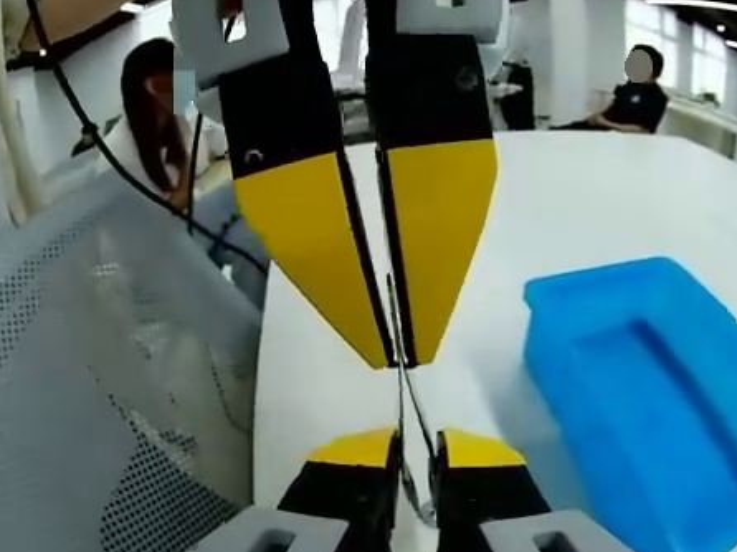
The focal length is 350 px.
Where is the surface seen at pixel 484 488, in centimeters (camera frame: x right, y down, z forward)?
(2.4, 4.8, 6.5)

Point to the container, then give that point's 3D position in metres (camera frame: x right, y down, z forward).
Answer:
(584, 316), at (0.130, 0.026, 0.183)

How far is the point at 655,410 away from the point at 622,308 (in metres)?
0.074

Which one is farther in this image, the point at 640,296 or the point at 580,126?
the point at 580,126

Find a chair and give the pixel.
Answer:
[65,384]

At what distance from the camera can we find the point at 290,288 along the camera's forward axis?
0.285m

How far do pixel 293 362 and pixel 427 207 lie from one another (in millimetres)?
181

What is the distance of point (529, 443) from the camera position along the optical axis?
0.487ft

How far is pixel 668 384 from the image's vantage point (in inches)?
5.75

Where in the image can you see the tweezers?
[418,409]

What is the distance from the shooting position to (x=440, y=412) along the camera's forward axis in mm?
175

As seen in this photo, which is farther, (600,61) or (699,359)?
(600,61)

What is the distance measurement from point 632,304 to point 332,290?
0.707ft

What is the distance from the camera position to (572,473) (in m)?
0.128

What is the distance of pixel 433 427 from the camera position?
168 mm

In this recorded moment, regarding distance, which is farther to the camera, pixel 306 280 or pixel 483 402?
pixel 483 402

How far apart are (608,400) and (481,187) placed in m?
0.169

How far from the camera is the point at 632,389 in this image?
153 mm

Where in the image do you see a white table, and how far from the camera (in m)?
(608, 202), 0.356 m

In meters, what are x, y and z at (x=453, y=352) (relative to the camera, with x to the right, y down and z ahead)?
(0.052, 0.048, 0.208)

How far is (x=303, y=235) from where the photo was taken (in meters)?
0.063
